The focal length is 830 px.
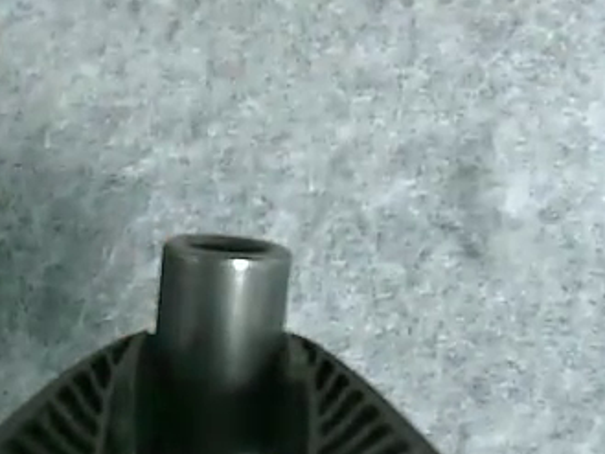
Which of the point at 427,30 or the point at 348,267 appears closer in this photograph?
the point at 348,267

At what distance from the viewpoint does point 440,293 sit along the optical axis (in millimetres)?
213

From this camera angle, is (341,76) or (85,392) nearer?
(85,392)

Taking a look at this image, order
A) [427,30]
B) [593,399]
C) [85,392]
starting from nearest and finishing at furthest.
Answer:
1. [85,392]
2. [593,399]
3. [427,30]

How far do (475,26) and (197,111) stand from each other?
0.082 meters

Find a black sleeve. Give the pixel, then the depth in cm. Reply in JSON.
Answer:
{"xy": [221, 306], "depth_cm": 11.2}

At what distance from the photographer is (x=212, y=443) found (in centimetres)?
11.5

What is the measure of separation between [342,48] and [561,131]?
0.207ft

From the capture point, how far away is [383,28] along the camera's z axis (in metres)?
0.232

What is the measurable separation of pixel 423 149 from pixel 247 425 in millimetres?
123

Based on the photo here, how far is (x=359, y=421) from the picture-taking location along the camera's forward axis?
4.19 inches

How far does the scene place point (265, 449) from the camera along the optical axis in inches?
4.69

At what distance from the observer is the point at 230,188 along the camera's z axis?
21.5cm

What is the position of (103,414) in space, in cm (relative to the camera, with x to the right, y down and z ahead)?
(-2.4, 2.3, 10.1)

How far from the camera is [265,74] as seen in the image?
0.738 feet

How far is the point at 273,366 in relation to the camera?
0.120 meters

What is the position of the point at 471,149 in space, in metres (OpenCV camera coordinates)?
(0.045, -0.021, 0.224)

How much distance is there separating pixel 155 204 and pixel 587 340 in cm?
11.4
